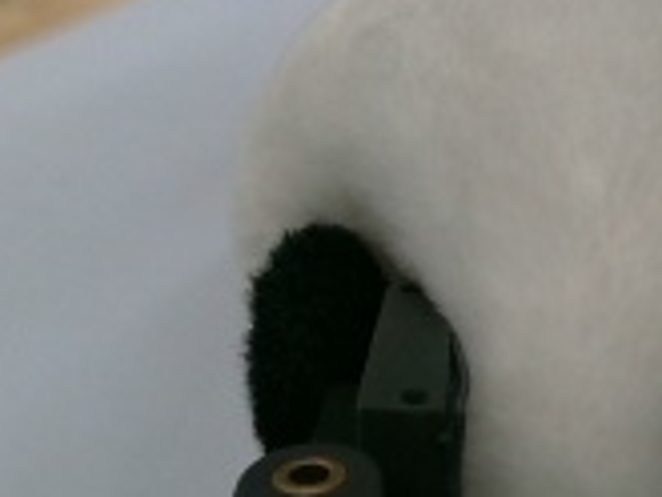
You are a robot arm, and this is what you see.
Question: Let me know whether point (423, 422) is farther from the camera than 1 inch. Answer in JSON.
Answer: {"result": true}

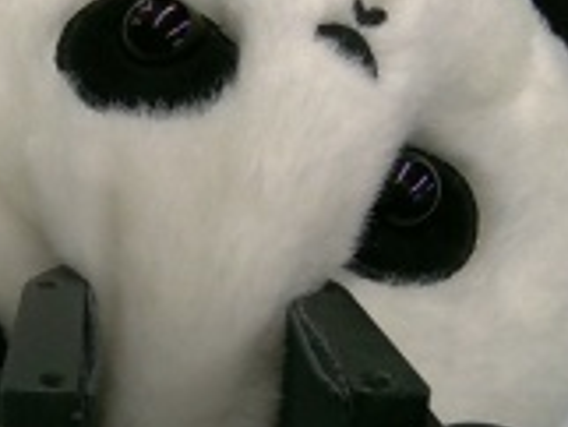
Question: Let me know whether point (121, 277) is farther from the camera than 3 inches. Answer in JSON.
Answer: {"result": true}

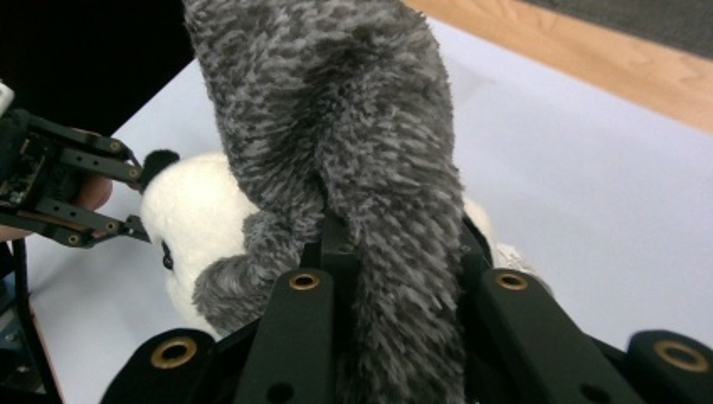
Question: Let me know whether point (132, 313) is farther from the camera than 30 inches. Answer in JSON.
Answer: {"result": false}

